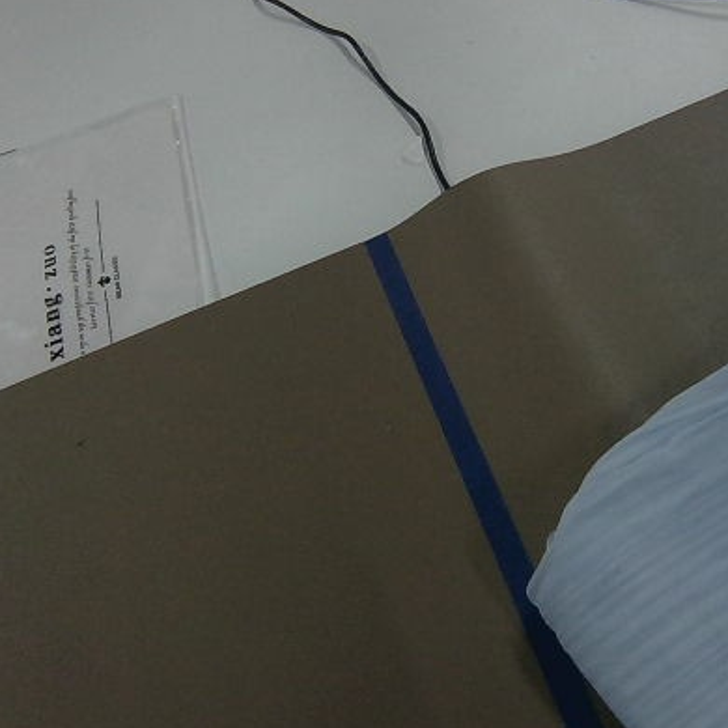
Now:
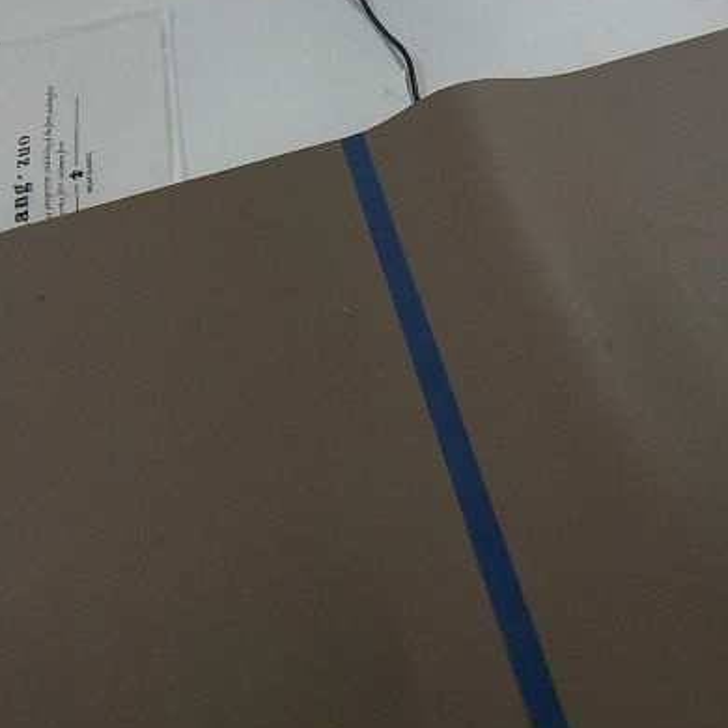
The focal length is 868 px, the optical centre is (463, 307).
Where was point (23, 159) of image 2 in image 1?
[50, 270]
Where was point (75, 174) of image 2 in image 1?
[103, 281]
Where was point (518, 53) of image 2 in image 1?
[533, 105]
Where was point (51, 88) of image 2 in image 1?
[70, 192]
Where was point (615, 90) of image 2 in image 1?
[641, 160]
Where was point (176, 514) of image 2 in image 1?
[240, 670]
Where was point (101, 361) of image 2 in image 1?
[148, 507]
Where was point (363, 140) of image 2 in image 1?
[387, 241]
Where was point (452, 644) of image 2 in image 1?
out of view
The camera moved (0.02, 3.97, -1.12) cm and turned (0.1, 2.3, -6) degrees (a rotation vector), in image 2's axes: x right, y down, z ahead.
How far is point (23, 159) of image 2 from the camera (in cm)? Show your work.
Match in image 1: (50, 270)
Lens distortion: small
Without the rotation = (50, 270) rotated by (-0.1, -2.3, 6) degrees = (13, 225)
Disparity in y = 225 − 159 = 66 px
Pixels from centre = 225 − 307 = -82 px
Depth = (focal length × move down − pixels from centre × move ahead) ÷ disparity = (868 × 3.97 − (-82) × (-1.12)) ÷ 66 = (3445.96 − 91.84) ÷ 66 = 3354.12 ÷ 66 = 50.8 cm
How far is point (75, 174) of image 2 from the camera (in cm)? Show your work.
Match in image 1: (103, 281)
Lens distortion: small
Without the rotation = (103, 281) rotated by (-0.1, -2.3, 6) degrees = (66, 242)
Disparity in y = 242 − 174 = 68 px
Pixels from centre = 242 − 307 = -65 px
Depth = (focal length × move down − pixels from centre × move ahead) ÷ disparity = (868 × 3.97 − (-65) × (-1.12)) ÷ 68 = (3445.96 − 72.8) ÷ 68 = 3373.16 ÷ 68 = 49.6 cm
